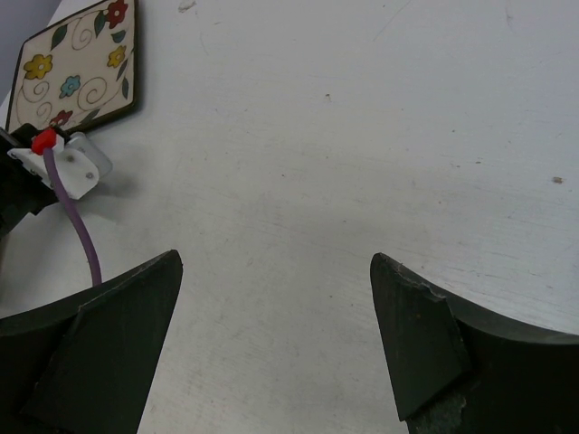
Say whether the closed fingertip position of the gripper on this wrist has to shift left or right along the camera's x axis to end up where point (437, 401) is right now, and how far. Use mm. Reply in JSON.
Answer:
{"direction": "right", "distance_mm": 42}

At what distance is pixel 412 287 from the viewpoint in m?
0.104

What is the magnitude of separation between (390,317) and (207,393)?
0.751 feet

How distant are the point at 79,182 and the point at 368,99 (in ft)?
0.900

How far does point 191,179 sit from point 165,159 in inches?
1.83

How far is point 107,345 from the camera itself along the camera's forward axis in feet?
0.300

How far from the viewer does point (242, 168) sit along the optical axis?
353 millimetres

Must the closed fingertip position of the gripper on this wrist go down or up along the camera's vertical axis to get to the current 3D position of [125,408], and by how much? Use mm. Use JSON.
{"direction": "down", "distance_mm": 37}

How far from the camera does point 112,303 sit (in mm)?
94

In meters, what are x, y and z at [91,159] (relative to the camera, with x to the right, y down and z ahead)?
(-0.174, -0.055, 0.308)

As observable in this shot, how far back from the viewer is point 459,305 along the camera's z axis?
9.1 cm

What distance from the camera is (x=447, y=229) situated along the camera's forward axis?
0.276 m

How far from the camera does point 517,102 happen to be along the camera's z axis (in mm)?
289

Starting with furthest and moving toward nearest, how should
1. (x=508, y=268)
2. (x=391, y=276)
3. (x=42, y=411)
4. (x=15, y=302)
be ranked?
(x=15, y=302) → (x=508, y=268) → (x=391, y=276) → (x=42, y=411)

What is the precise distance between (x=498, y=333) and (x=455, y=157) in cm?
25.4

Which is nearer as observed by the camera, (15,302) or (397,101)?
(397,101)

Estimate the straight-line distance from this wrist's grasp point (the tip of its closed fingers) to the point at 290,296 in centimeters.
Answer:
15.6

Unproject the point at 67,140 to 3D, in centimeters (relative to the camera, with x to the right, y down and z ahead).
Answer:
(-19.4, -7.1, 30.6)

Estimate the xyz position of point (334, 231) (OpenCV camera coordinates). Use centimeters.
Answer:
(3.8, 0.7, 30.4)

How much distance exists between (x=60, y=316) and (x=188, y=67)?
1.333 feet

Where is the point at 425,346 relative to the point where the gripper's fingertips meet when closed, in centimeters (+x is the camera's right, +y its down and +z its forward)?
(4.2, 1.6, -5.8)

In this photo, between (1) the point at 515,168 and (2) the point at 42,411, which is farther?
(1) the point at 515,168

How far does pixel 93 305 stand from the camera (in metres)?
0.089

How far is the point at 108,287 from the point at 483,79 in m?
0.332

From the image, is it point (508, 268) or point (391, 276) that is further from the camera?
point (508, 268)

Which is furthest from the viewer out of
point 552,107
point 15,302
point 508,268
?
point 15,302

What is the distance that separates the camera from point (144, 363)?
11.5cm
